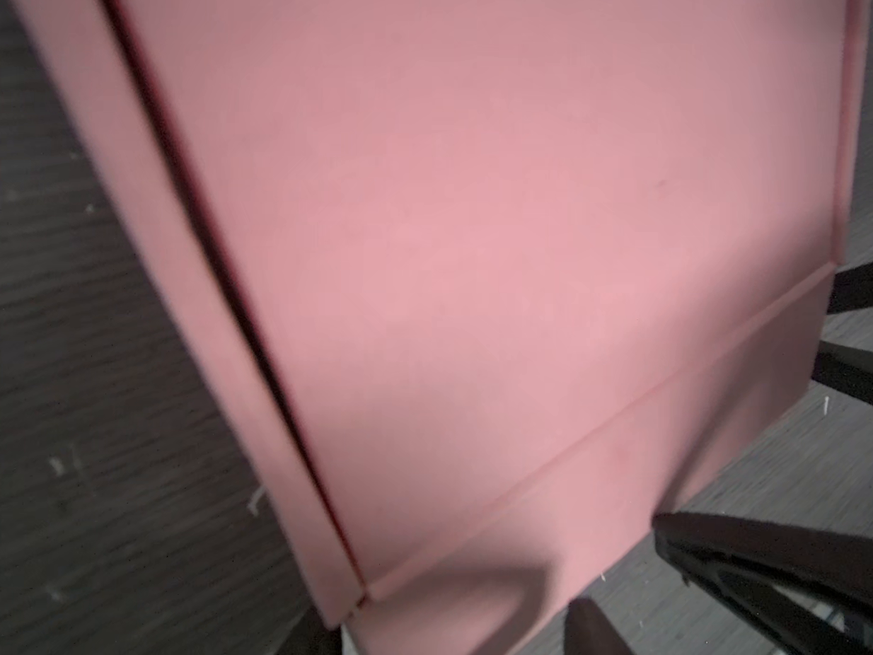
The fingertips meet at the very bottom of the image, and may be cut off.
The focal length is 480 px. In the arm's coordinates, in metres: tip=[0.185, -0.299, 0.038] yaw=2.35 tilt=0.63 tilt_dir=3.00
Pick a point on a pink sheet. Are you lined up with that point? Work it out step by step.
Pink sheet: pixel (513, 163)
Going straight down, the gripper lands at: (444, 632)
Offset right in the image ≈ 0.001 m
Offset up in the image ≈ 0.079 m
Image right, in the arm's axes = (cos(yaw), sin(yaw)) = (cos(2.35), sin(2.35)) = (-0.703, 0.711)
Image up, in the arm's axes = (-sin(yaw), cos(yaw)) = (-0.711, -0.703)
Move = offset right · image right + offset up · image up = 0.001 · (-0.703, 0.711) + 0.079 · (-0.711, -0.703) = (-0.057, -0.055) m
New position = tip + move = (0.185, -0.299) + (-0.057, -0.055) = (0.128, -0.354) m
Length of the move = √((-0.057)² + (-0.055)²) = 0.079 m
Lined up (within 0.02 m)? 0.079 ≥ 0.02, so no
